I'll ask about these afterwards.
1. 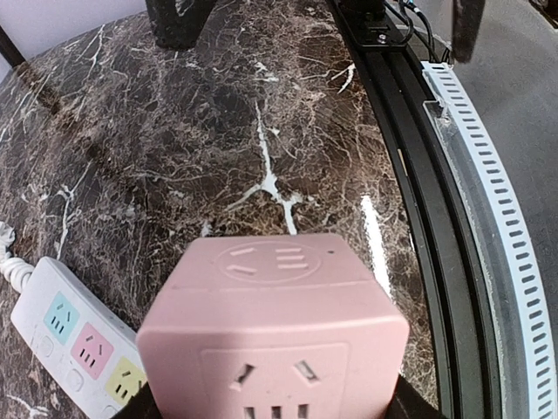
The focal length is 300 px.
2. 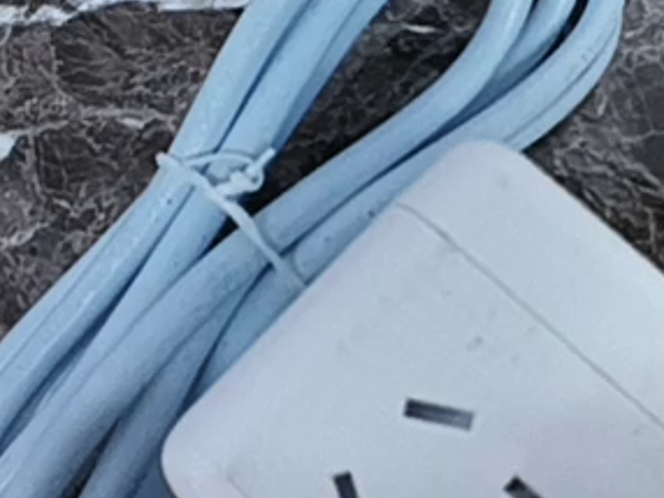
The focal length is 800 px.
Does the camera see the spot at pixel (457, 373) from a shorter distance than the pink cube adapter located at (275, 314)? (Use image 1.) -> nope
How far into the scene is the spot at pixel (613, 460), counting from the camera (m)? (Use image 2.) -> 0.080 meters
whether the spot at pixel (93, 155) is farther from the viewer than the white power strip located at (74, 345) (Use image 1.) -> yep
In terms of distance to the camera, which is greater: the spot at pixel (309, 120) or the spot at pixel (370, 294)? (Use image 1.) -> the spot at pixel (309, 120)
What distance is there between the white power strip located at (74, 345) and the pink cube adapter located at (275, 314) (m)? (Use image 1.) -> 0.215 meters
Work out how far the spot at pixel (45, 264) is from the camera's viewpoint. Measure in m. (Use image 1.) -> 0.212 meters
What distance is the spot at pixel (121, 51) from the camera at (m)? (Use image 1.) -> 0.384 meters
